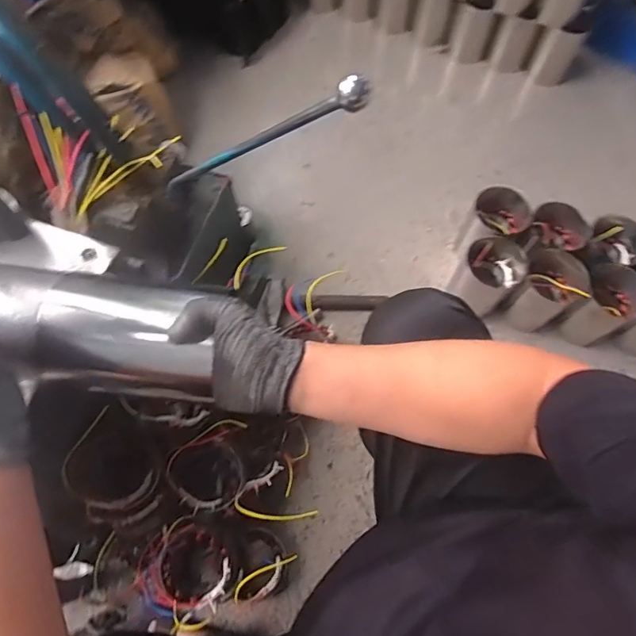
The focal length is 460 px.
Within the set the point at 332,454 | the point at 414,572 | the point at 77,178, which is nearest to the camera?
the point at 414,572

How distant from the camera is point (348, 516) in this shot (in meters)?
0.864

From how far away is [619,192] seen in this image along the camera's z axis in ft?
4.631

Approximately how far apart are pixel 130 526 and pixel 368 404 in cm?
51.8

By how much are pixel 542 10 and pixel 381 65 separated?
1.614 feet

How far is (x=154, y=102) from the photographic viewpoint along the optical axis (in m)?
1.116

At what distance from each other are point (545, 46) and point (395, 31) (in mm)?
435

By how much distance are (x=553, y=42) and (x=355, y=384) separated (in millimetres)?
1329

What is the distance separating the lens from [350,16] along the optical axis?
1.433 meters

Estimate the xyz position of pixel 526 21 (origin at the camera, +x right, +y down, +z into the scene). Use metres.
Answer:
(0.560, -0.792, 1.214)

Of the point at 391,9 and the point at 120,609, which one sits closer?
the point at 120,609

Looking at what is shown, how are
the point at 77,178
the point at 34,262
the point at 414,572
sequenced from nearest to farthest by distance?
1. the point at 414,572
2. the point at 34,262
3. the point at 77,178

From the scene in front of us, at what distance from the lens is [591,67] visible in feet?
4.352

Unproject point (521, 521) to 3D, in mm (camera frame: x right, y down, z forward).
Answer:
(167, 167, 371)

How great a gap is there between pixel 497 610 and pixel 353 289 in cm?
81.7

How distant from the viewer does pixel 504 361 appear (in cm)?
38.6

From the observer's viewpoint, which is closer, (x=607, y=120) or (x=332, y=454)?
(x=332, y=454)

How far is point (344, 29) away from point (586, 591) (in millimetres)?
1633

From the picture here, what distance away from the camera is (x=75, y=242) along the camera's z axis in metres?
0.591

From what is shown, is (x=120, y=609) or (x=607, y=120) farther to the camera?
(x=607, y=120)

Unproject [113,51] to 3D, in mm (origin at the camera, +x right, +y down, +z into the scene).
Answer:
(-450, -585, 1019)

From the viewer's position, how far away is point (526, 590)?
0.270 metres

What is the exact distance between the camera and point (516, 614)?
0.262 meters
